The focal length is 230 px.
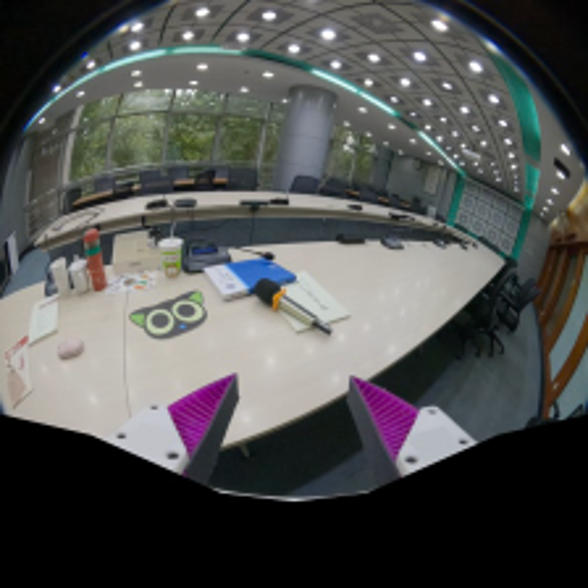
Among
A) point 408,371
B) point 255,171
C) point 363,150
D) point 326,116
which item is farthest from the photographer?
point 363,150

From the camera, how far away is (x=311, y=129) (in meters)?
3.487

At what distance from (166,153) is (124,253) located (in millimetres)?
4968

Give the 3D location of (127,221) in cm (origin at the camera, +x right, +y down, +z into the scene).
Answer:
(-136.1, -58.2, 142.9)

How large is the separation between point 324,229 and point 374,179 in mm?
6889

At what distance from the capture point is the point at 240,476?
0.826 m

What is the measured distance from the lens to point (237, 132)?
4.644 m

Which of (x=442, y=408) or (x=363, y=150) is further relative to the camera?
(x=363, y=150)

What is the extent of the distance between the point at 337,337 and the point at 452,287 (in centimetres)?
105.5

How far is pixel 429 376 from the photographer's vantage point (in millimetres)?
1566

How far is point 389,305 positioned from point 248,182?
3093 millimetres

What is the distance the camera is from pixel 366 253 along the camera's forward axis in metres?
1.355

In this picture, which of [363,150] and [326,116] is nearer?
[326,116]

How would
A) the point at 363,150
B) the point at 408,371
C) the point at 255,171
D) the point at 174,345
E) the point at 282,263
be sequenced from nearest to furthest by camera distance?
the point at 174,345, the point at 282,263, the point at 408,371, the point at 255,171, the point at 363,150

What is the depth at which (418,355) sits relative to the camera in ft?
5.864

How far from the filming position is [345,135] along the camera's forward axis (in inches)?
243.96

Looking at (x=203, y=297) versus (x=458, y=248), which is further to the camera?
(x=458, y=248)

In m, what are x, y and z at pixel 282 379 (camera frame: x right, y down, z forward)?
(-0.027, 0.193, 0.491)

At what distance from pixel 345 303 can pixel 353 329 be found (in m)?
0.147

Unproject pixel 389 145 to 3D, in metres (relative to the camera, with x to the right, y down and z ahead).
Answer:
(3.598, -5.564, 6.768)

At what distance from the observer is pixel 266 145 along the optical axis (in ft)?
17.384

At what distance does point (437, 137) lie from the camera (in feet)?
14.394

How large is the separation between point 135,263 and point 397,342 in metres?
0.986
